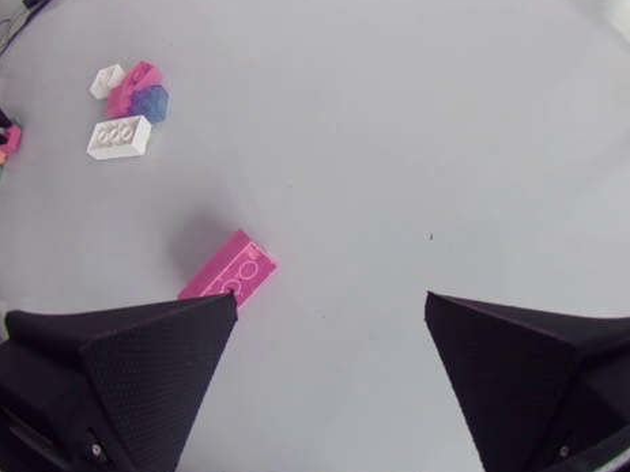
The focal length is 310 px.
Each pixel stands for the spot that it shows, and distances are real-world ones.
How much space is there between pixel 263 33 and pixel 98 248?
0.262 meters

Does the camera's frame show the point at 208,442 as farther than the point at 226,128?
No

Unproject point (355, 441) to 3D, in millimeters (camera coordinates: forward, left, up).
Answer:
(180, -26, -143)

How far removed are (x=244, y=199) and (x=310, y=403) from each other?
0.153m

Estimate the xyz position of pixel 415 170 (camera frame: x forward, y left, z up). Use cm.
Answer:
(22.0, -7.5, 4.9)

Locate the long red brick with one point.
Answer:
(227, 270)

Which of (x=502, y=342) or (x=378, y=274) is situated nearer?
(x=502, y=342)

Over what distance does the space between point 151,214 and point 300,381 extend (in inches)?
6.76

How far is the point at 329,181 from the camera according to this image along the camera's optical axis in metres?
0.222

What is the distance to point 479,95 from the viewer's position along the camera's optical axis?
0.233 metres

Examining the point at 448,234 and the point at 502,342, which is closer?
the point at 502,342

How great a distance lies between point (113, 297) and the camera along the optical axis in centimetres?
21.5

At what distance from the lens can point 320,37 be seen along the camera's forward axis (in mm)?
260

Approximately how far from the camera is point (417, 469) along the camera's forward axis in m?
0.169

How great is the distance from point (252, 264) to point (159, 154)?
141mm

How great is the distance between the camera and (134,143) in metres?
0.223

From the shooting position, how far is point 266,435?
185 mm

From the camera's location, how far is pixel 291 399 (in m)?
0.190
